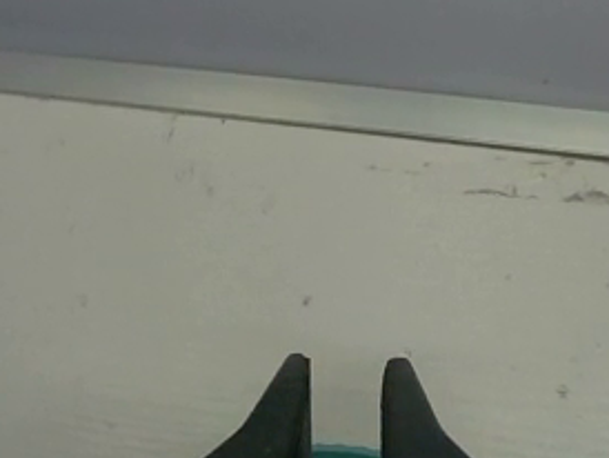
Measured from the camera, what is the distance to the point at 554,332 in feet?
1.090

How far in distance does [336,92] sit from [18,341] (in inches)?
6.63

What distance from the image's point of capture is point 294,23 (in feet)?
1.152

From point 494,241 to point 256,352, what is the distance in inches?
4.13

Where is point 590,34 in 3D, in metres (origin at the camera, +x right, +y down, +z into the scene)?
(0.108, -0.074, 0.322)

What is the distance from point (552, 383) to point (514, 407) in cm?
1.8

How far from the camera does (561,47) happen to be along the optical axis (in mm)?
334

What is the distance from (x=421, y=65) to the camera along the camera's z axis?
0.364 metres

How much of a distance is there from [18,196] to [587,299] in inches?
9.30

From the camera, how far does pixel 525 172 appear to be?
0.353 metres

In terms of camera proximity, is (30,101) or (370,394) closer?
(370,394)

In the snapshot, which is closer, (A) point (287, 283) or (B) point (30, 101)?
(A) point (287, 283)

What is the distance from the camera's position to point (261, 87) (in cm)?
39.0

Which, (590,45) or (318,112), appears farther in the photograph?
(318,112)

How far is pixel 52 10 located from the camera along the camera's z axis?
1.235 ft

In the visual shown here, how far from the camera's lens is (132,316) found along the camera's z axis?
1.154 feet

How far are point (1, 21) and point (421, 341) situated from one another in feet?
0.746

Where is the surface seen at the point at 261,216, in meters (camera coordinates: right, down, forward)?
(-0.017, -0.005, 0.359)

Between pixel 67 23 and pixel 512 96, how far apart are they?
193mm

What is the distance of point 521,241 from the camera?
345 millimetres

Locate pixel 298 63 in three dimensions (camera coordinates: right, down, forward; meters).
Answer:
(-0.002, -0.071, 0.382)
